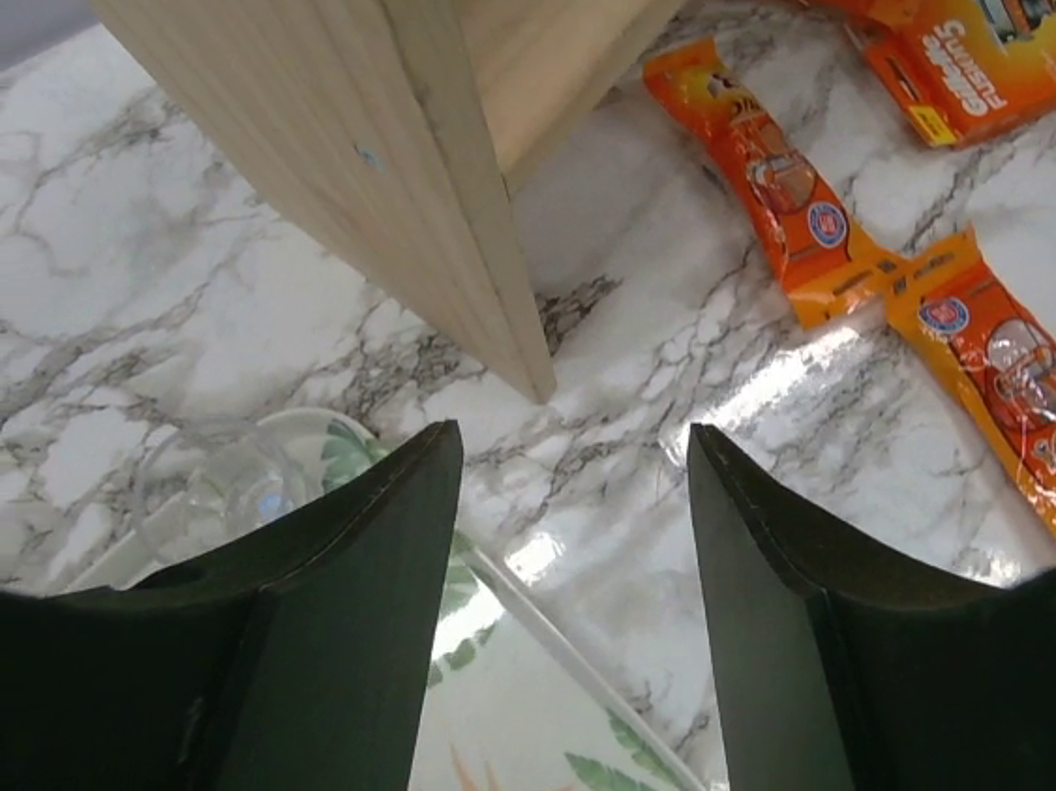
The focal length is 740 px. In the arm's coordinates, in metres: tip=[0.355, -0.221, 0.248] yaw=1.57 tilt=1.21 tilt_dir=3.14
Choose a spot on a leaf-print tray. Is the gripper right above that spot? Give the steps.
Leaf-print tray: at (518, 716)
Going straight down, the gripper lands at: (593, 541)
Error right in the image: about -0.034 m
Error up in the image: about -0.079 m
Image right, in the arm's axes = (cos(yaw), sin(yaw)) = (cos(1.57), sin(1.57)) = (0.001, 1.000)
Image up, in the arm's axes = (-sin(yaw), cos(yaw)) = (-1.000, 0.001)
Move = error right * image right + error up * image up = -0.034 * (0.001, 1.000) + (-0.079) * (-1.000, 0.001) = (0.079, -0.034) m
Goal = tip + move = (0.355, -0.221) + (0.079, -0.034) = (0.434, -0.255) m
Length of the move = sqrt(0.079^2 + (-0.034)^2) = 0.086 m
Lined up (within 0.02 m)? 0.086 >= 0.02, so no
